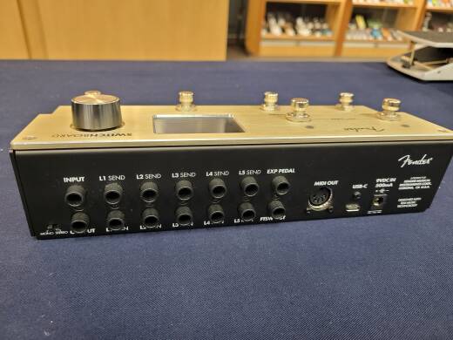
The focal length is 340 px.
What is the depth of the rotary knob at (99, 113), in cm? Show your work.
Edges: (71, 110), (121, 110)
Real span ≈ 3.0 cm
Span in pixels = 121 - 71 = 50 px
Depth = focal length · real span / span in pixels = 340 · 3.0 / 50 = 20.4 cm
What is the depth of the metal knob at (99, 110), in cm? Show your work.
Edges: (71, 110), (121, 110)
Real span ≈ 3.0 cm
Span in pixels = 121 - 71 = 50 px
Depth = focal length · real span / span in pixels = 340 · 3.0 / 50 = 20.4 cm
